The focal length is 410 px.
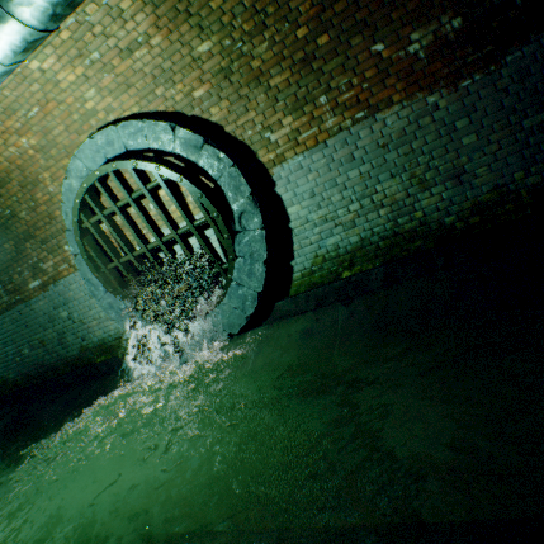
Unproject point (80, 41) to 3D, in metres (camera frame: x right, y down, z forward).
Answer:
(-2.18, -2.63, 4.45)

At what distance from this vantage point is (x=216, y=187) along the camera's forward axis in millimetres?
5190

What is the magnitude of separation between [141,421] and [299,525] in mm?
3308

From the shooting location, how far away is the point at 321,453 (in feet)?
10.6

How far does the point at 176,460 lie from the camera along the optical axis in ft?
13.7

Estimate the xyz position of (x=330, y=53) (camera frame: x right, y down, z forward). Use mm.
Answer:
(648, -2432, 4338)

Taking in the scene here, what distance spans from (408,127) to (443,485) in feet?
11.3

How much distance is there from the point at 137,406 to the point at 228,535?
3.70 meters

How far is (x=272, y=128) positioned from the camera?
4.92 m

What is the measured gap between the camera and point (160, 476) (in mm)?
4045

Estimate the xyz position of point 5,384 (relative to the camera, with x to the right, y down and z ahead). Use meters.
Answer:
(-5.77, 2.41, 9.02)

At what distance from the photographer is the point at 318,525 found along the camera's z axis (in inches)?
101

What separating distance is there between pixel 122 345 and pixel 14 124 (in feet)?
12.6

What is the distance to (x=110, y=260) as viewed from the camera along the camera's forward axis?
6691 millimetres

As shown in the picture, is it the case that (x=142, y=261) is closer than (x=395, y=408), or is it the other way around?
(x=395, y=408)

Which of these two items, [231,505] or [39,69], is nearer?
[231,505]

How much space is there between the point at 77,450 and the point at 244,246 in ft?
12.0

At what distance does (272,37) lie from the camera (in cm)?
437

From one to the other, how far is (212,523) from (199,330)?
3193mm

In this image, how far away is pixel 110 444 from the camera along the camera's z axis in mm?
5453

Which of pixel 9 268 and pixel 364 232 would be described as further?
pixel 9 268

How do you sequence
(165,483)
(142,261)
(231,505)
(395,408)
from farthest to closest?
(142,261)
(165,483)
(395,408)
(231,505)

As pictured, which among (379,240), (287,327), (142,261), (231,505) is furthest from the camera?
(142,261)
